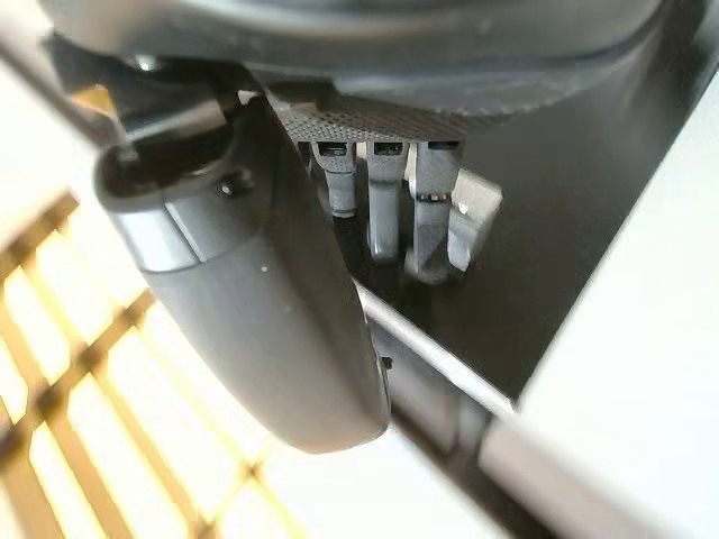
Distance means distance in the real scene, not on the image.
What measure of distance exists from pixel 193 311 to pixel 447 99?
0.064m

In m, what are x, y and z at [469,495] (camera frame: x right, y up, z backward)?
(0.076, -0.147, -0.232)

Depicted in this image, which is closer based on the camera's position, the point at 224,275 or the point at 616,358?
the point at 224,275

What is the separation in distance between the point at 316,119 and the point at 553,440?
0.269 m

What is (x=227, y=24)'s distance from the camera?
0.153ft

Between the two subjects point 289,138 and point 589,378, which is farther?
point 589,378

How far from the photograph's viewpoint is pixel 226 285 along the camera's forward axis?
6.5 centimetres

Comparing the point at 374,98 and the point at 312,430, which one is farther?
the point at 312,430

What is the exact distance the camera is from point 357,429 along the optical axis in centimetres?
10.1

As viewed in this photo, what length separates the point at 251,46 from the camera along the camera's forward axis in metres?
0.050

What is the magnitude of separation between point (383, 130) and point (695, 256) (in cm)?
37.0

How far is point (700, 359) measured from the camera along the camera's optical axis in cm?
25.9

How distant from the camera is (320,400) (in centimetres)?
9.0

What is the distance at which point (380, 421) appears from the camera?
0.352 feet

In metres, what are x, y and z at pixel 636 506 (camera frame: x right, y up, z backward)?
(0.179, -0.146, -0.216)

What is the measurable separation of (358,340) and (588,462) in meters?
0.240

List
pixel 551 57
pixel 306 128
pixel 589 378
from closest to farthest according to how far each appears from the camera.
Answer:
pixel 551 57 < pixel 306 128 < pixel 589 378

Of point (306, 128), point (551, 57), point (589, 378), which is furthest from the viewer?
point (589, 378)

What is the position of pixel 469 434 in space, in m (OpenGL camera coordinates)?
(0.081, -0.113, -0.250)

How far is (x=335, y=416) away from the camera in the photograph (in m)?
0.095

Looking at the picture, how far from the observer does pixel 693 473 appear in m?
0.221

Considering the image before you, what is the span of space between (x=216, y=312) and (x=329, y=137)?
52mm

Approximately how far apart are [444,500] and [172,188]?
0.855ft
